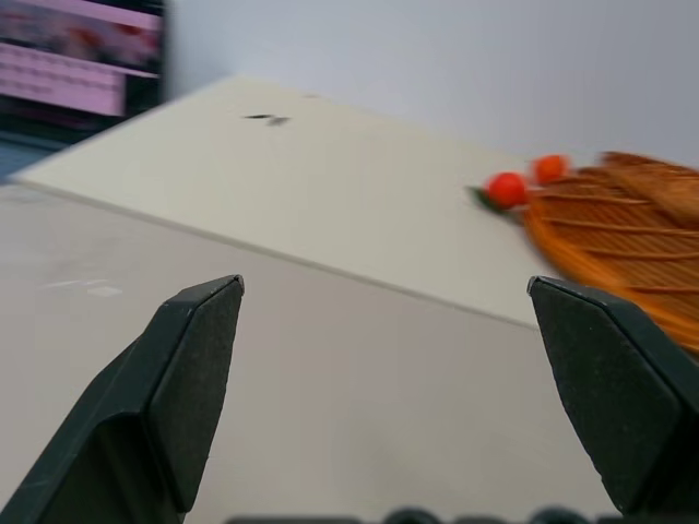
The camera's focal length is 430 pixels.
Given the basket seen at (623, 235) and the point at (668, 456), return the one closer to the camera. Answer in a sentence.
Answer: In the comparison between the basket seen at (623, 235) and the point at (668, 456), the closer to the camera is the point at (668, 456).
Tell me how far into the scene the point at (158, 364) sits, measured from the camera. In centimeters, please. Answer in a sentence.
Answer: The camera is separated from the point at (158, 364) by 6.4 centimeters.
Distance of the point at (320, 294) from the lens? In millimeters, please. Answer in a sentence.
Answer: The range from the camera to the point at (320, 294) is 271 millimeters.
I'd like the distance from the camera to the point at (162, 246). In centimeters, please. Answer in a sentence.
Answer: Along the camera's viewing axis, the point at (162, 246) is 27.8 centimeters out.
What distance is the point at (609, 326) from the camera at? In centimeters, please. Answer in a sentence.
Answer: The z-distance from the camera to the point at (609, 326) is 7.4 centimeters.
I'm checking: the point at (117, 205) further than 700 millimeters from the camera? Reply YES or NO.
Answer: NO
